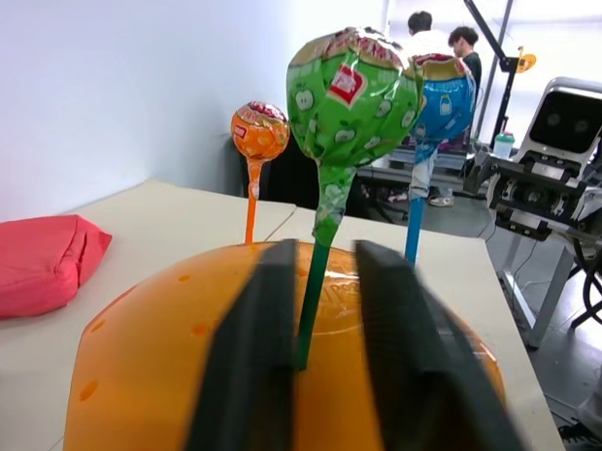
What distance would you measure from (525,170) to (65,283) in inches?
19.66

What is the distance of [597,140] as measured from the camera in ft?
0.80

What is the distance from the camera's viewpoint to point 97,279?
54.8 centimetres

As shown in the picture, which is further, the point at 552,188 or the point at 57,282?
the point at 57,282

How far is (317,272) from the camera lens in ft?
0.32

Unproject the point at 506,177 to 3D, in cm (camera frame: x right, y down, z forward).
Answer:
(14.1, -3.3, 26.2)

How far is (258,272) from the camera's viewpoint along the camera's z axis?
84mm

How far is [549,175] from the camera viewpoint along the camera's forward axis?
0.26 metres

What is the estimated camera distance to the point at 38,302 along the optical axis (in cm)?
44.5

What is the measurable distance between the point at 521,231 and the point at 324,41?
0.23 meters

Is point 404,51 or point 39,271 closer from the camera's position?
point 404,51

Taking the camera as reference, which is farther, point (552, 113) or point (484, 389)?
point (552, 113)

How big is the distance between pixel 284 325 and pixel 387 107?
0.06 meters

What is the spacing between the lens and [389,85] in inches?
3.71

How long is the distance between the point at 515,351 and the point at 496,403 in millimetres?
496

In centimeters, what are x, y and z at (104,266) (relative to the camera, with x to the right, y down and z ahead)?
(-30.4, 6.3, 58.7)

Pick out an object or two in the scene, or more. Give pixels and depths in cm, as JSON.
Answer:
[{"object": "green lollipop", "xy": [350, 97], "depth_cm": 9.3}]

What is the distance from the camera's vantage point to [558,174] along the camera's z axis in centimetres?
25.5
